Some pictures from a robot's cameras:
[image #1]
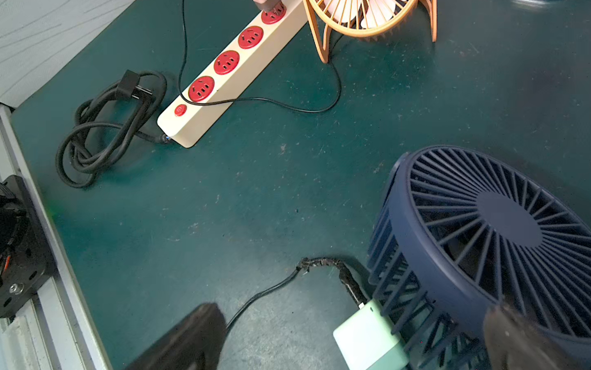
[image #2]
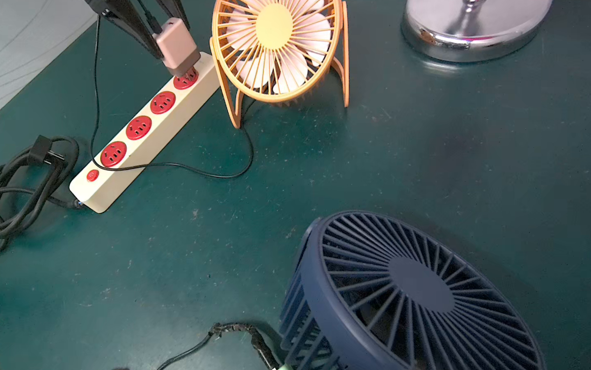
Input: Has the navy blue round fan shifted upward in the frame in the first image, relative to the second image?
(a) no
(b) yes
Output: b
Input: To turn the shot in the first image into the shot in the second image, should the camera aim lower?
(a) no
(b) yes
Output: a
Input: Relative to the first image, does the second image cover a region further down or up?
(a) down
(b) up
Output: b
